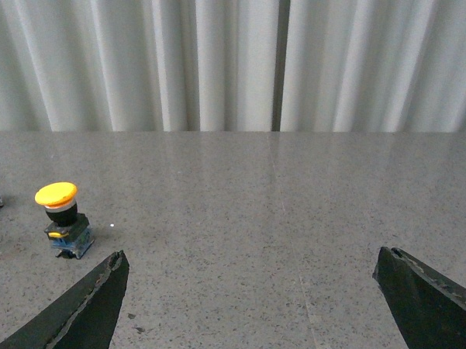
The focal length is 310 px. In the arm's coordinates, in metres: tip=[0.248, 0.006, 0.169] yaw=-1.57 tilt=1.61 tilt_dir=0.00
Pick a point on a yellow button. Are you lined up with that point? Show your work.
Yellow button: at (58, 194)
Going straight down, the gripper lands: below the image
Offset right in the image ≈ -0.167 m
Offset up in the image ≈ 0.187 m
Image right, in the arm's axes = (cos(yaw), sin(yaw)) = (cos(-1.57), sin(-1.57)) = (0.001, -1.000)
Image up, in the arm's axes = (-sin(yaw), cos(yaw)) = (1.000, 0.001)
Move = offset right * image right + offset up * image up = -0.167 * (0.001, -1.000) + 0.187 * (1.000, 0.001) = (0.187, 0.167) m
Goal = tip + move = (0.248, 0.006) + (0.187, 0.167) = (0.435, 0.173) m
Distance to move = sqrt(0.187^2 + 0.167^2) = 0.251 m
Lined up (within 0.02 m)? 0.251 >= 0.02, so no
